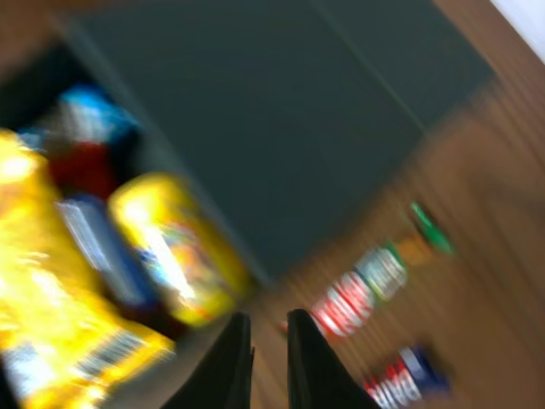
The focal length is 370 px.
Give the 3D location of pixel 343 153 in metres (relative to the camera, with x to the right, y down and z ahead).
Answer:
(0.049, -0.035, 0.255)

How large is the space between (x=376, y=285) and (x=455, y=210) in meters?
0.089

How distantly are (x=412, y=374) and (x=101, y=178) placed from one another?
0.266m

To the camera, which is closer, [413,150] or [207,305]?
[207,305]

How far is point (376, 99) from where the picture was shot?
0.284m

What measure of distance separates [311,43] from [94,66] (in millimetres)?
154

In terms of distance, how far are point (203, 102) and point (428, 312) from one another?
8.90 inches

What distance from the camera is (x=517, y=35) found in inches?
11.74

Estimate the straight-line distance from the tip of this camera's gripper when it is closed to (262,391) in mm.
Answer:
214

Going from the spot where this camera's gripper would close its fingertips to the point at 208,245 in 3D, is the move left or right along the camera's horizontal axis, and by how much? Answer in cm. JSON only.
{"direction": "left", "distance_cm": 3.8}

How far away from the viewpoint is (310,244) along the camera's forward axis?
0.728 feet

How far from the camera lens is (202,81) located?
0.234m

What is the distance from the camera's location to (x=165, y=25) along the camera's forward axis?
0.779 ft

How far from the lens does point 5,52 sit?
291 millimetres

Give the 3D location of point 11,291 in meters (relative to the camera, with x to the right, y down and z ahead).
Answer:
(-0.151, 0.050, 0.208)

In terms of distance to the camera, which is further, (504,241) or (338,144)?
(504,241)

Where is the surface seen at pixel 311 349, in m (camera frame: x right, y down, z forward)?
(0.007, 0.028, 0.071)

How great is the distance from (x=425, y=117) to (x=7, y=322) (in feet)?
1.055

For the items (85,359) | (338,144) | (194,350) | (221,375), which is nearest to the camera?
(221,375)

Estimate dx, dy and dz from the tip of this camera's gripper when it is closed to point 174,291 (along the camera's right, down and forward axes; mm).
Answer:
(-57, 18, 128)

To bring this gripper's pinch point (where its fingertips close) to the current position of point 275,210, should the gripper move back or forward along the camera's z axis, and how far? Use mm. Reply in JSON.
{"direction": "forward", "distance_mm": 127}

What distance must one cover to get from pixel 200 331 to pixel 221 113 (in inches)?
5.50

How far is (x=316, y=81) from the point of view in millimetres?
267

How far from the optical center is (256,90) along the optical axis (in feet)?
0.807

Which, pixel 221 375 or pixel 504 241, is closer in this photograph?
pixel 221 375

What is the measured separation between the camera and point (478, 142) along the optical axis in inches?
11.51

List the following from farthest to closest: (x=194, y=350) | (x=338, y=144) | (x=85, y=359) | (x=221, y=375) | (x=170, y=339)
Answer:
(x=194, y=350), (x=338, y=144), (x=170, y=339), (x=85, y=359), (x=221, y=375)
